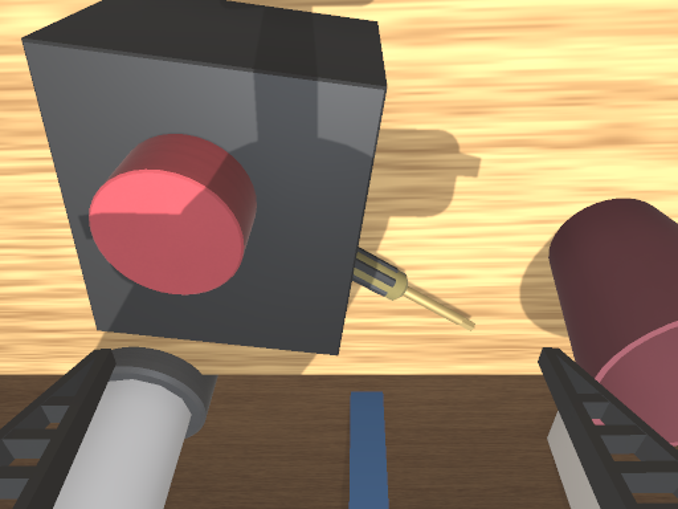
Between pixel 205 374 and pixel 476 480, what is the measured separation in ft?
6.906

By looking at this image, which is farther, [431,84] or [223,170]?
[431,84]

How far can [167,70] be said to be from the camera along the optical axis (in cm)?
13.8

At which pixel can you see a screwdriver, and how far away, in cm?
(396, 286), 27.2 cm

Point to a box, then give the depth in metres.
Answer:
(250,108), 0.143 metres

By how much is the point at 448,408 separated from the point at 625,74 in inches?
69.03

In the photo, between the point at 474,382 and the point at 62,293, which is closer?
the point at 62,293

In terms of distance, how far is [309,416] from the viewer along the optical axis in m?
1.874

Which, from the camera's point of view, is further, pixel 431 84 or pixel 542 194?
pixel 542 194

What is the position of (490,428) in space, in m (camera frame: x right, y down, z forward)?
(0.588, 0.675, 1.886)

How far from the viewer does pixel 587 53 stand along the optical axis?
210 millimetres

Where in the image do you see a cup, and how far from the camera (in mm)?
[623,304], 196 mm

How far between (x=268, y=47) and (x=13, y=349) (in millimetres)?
305

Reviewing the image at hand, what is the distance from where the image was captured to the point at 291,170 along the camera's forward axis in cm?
15.5

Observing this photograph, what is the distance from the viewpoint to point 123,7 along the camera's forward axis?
173 mm

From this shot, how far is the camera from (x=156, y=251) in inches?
5.74

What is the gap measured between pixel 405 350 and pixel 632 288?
159 millimetres

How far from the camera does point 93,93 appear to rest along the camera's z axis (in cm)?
14.2

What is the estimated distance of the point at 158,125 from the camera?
14.8 centimetres

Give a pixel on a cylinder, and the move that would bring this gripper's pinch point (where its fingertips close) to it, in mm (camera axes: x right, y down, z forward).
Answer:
(175, 215), offset (-44, -31, 43)

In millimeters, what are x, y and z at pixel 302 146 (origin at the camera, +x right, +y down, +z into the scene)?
(-11, -33, 150)
